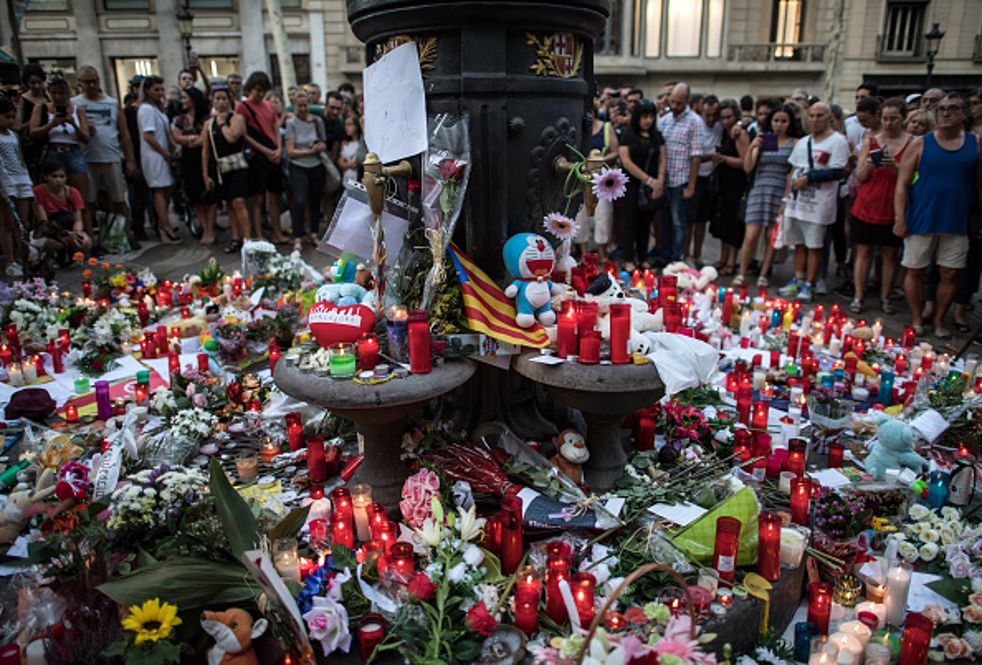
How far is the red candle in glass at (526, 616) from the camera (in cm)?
247.3
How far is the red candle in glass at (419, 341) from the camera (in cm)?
308.9
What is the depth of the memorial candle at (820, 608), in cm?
260.5
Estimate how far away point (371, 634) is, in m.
2.371
